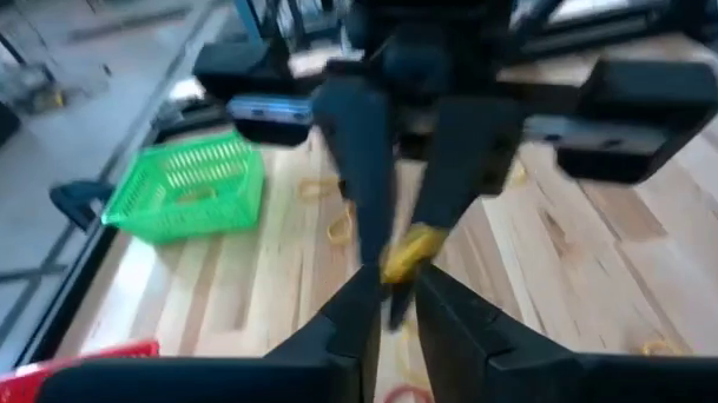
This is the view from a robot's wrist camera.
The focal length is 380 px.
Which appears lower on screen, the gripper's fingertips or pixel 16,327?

pixel 16,327

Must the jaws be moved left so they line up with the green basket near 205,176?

yes

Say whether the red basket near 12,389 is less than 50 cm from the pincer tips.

yes

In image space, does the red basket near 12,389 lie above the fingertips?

no

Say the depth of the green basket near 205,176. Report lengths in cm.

46.6

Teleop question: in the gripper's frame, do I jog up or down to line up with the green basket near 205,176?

down

